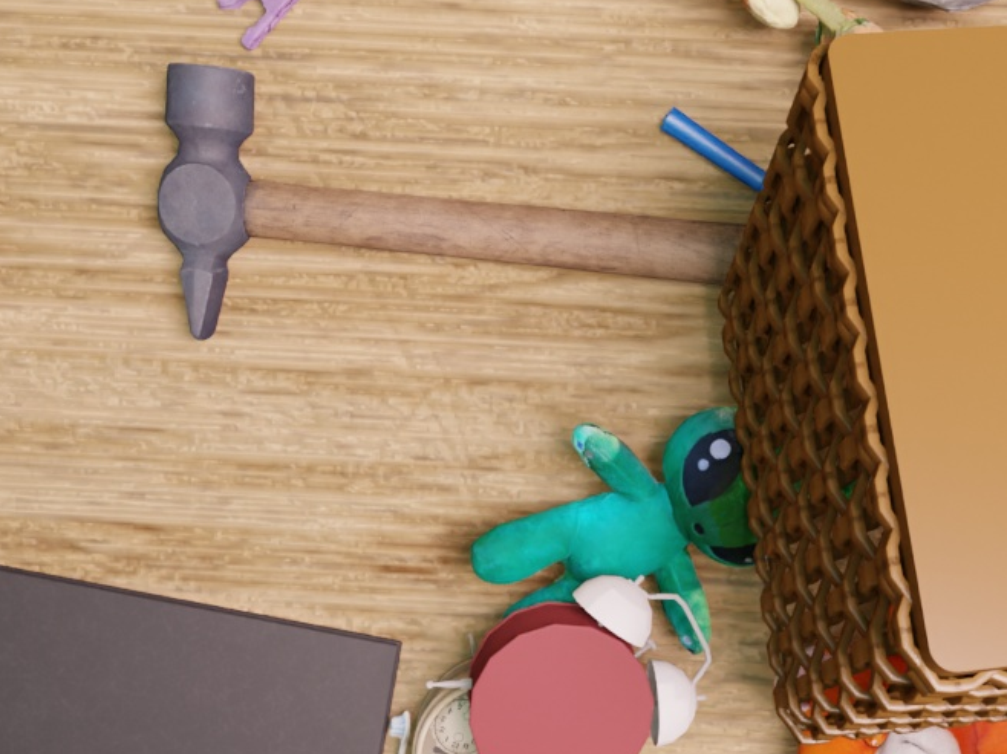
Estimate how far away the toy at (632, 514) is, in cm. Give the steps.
Opposite edges: (471, 545), (756, 543)
True span ≈ 13.8 cm
Span in pixels = sqrt((756 - 471)^2 + (545 - 543)^2) = 285 px
Focal length ≈ 1400 px
Distance = focal length * true span / span in pixels = 1400 * 13.8 / 285 = 67.8 cm
